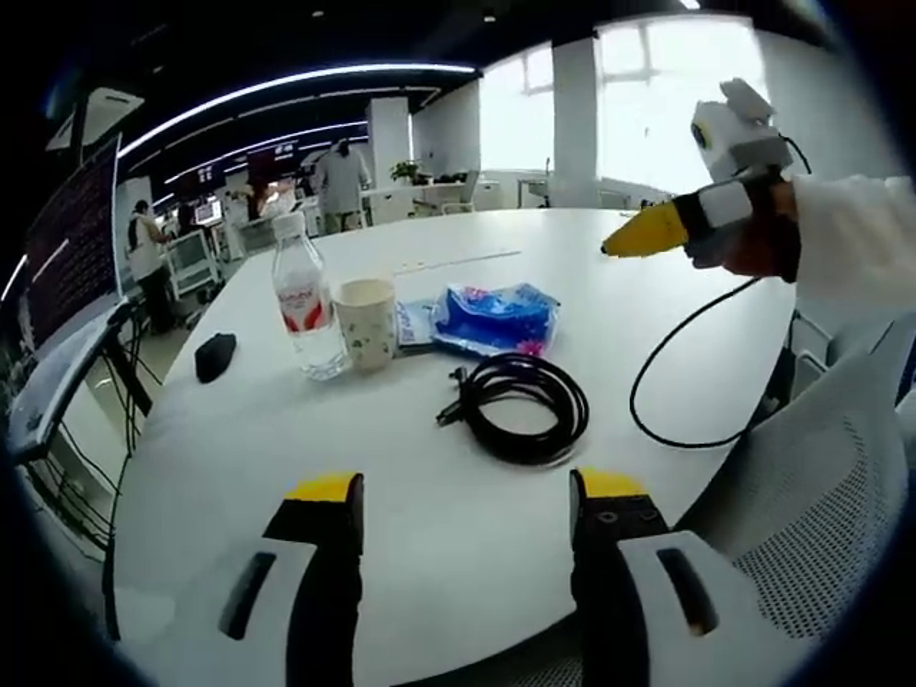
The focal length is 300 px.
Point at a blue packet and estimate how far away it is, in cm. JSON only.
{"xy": [481, 322], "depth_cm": 33.9}
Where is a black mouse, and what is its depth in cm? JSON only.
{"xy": [215, 357], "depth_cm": 30.5}
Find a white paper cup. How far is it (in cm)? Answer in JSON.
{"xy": [361, 332], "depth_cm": 29.0}
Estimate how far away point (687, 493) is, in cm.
16.7
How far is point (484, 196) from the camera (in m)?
3.333
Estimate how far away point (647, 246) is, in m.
0.140
